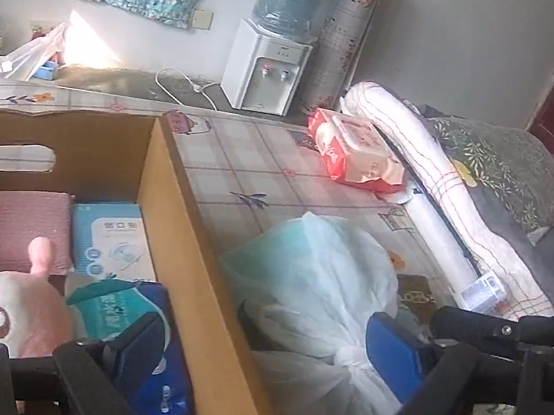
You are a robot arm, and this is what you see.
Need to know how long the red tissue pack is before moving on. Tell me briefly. Around 0.186 meters long.
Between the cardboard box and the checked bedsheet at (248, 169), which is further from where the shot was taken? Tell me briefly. The checked bedsheet, by depth.
